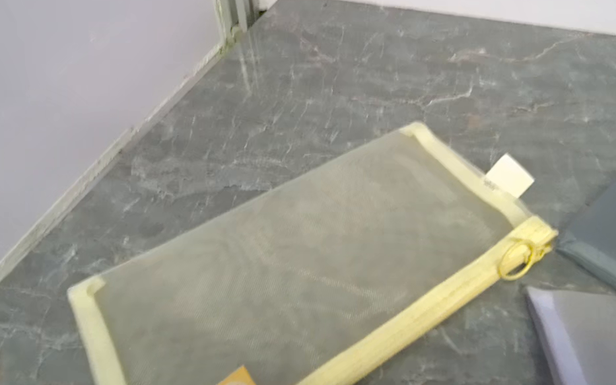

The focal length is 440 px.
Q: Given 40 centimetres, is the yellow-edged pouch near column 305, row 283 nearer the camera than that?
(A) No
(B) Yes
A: B
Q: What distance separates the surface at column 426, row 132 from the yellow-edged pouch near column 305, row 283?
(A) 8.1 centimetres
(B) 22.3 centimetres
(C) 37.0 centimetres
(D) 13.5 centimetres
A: D
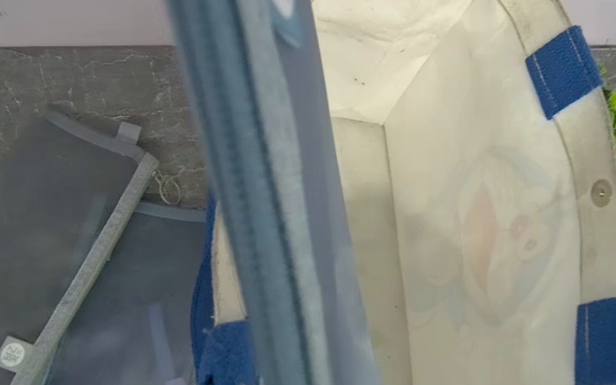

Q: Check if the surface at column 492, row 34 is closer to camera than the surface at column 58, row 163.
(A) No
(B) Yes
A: B
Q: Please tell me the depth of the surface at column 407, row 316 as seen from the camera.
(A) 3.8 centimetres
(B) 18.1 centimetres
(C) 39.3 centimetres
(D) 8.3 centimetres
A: C
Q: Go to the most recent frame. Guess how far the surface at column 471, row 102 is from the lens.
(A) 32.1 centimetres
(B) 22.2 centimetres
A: A
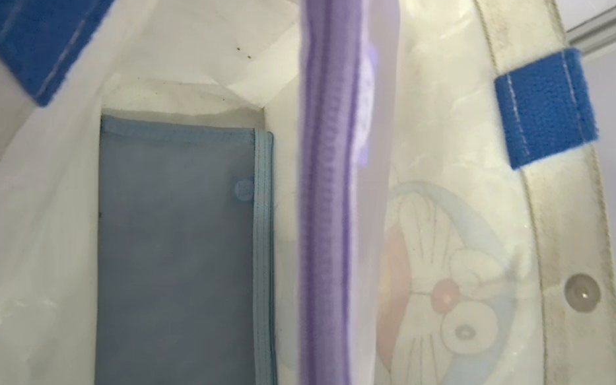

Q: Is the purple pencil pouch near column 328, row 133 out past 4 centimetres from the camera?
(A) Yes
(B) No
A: A
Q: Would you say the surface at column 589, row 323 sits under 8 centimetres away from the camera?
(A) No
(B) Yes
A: A
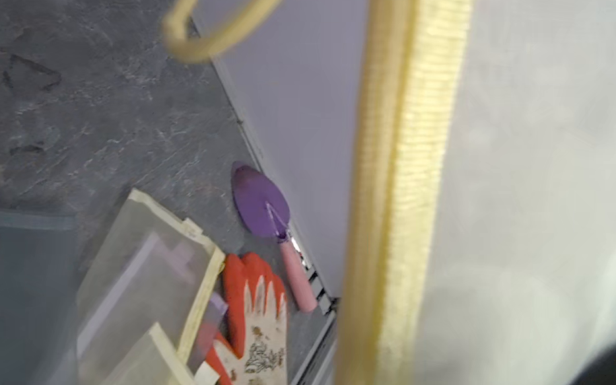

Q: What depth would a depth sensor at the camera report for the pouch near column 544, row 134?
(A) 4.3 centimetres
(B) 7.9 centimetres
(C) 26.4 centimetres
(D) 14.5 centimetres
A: B
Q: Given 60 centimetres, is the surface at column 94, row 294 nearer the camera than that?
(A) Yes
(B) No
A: A
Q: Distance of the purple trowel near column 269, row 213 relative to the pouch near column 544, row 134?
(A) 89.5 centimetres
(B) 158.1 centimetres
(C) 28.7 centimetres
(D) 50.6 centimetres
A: D
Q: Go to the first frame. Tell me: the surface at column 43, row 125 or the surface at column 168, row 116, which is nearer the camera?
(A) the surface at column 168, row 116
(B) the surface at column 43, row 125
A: B
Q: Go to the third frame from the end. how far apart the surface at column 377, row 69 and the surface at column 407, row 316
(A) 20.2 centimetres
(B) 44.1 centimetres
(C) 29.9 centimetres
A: A
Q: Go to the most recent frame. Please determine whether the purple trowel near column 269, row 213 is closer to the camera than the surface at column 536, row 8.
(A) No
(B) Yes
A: A
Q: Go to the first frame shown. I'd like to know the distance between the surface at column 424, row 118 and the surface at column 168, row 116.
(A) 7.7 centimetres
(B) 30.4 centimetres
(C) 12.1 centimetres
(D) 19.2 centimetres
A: D
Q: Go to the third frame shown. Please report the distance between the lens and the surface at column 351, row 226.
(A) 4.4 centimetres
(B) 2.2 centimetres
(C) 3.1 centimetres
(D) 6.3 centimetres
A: D
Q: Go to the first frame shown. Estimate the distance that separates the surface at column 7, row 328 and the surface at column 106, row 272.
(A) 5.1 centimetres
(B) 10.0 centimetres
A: A
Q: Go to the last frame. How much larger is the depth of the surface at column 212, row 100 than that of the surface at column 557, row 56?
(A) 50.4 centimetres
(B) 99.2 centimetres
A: A
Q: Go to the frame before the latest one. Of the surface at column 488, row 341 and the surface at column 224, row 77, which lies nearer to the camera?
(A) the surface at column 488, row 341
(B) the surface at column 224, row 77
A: A
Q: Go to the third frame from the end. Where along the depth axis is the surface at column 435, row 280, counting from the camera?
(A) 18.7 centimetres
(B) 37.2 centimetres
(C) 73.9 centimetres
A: B
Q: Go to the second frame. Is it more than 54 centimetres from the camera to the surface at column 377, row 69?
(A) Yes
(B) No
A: B
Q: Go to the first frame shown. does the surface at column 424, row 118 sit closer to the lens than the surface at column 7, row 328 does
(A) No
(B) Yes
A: A
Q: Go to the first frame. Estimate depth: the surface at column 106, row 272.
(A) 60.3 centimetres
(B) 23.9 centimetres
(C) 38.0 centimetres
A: B
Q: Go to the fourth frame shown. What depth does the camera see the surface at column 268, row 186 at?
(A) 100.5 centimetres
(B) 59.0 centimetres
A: B
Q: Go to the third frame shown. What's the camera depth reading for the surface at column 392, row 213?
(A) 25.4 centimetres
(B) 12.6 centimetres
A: A
